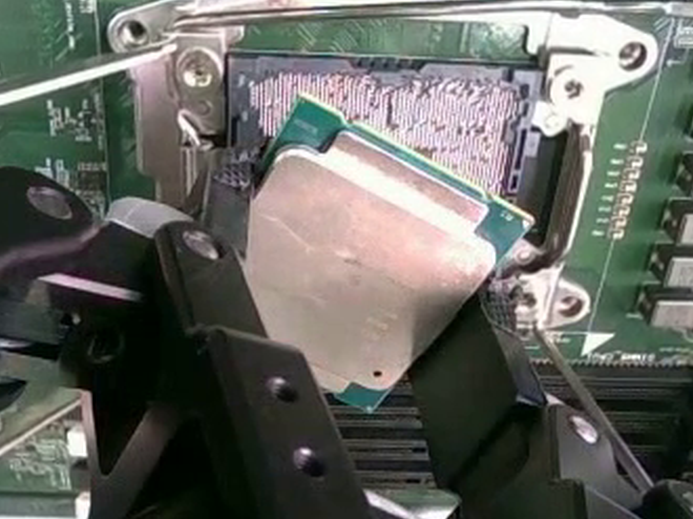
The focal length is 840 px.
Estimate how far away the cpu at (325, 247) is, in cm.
14.5
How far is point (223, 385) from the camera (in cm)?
8.7
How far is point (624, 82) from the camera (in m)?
0.159
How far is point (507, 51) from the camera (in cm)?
15.6
